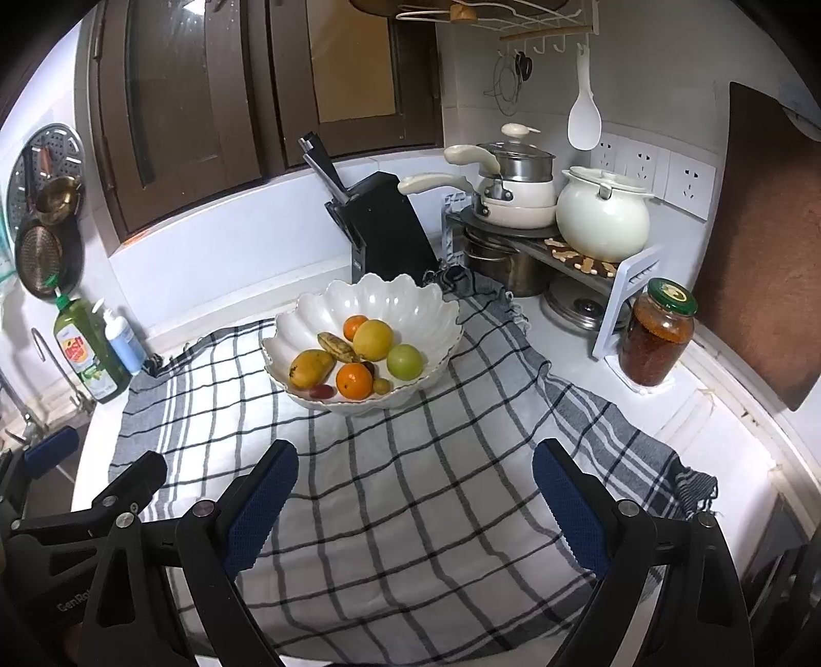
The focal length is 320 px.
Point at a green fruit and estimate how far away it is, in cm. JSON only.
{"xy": [404, 362], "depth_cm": 40.9}
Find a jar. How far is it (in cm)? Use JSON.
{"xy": [657, 334], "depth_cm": 33.2}
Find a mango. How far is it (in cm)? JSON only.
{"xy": [309, 368], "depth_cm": 40.9}
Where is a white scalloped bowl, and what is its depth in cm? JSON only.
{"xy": [436, 313], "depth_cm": 48.3}
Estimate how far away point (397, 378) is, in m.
0.422
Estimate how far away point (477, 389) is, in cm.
41.8
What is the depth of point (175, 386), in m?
0.460
